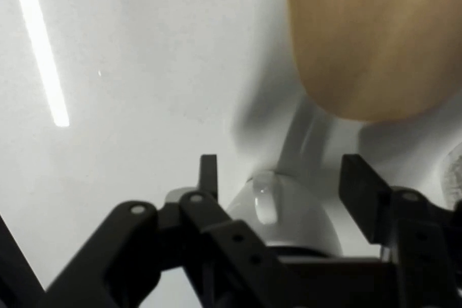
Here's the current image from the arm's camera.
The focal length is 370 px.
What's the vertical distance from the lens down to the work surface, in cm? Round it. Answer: 13 centimeters.
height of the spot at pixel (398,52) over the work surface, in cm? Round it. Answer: 3 centimeters.
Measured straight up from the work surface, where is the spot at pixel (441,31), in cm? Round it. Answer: 3 centimeters.
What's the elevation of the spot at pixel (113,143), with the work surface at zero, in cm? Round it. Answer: 0 centimeters.
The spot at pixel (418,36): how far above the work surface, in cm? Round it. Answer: 3 centimeters.
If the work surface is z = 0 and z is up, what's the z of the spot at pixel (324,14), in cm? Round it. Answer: 3 centimeters.
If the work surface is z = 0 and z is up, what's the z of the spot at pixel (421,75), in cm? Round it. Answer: 3 centimeters.
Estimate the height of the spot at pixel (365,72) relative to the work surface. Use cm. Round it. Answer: 3 centimeters.
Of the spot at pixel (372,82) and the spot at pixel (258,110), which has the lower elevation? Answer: The spot at pixel (258,110).
